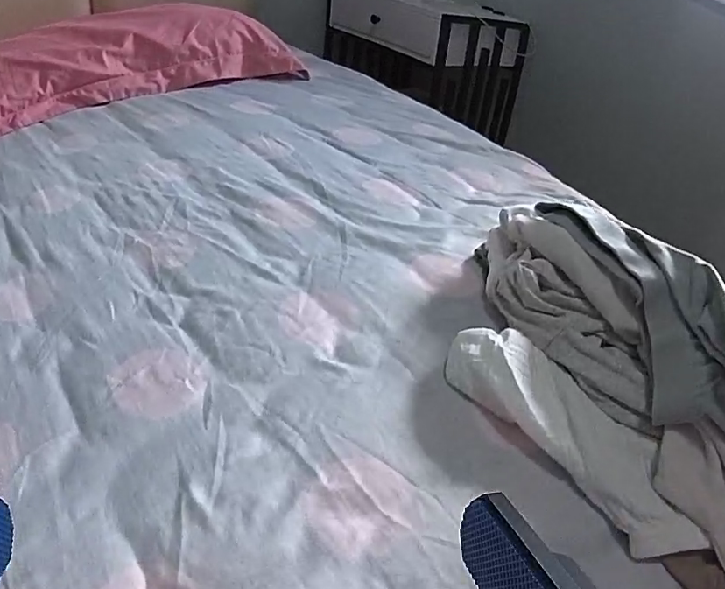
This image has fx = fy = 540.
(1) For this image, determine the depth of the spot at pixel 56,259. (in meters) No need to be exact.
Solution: about 0.48 m
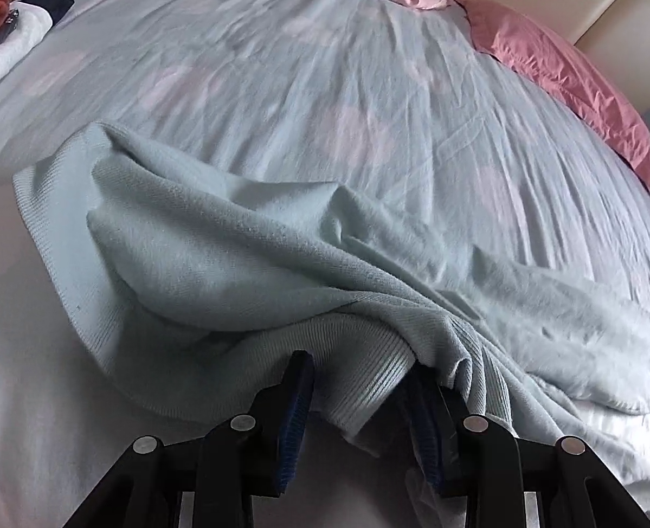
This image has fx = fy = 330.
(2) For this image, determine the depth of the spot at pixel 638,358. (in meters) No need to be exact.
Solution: about 0.22 m
